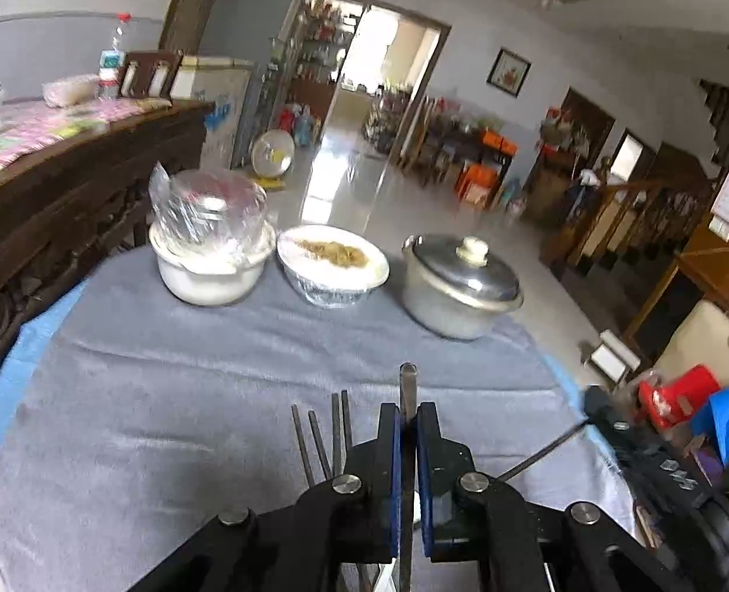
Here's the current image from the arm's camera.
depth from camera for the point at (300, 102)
The depth is 391.5 centimeters.
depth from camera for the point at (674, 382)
The depth is 125.0 centimeters.
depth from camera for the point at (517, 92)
The depth is 386.5 centimeters.
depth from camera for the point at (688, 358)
The depth is 123.6 centimeters.
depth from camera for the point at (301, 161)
The depth is 338.3 centimeters.
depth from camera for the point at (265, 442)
The depth is 33.4 centimeters.
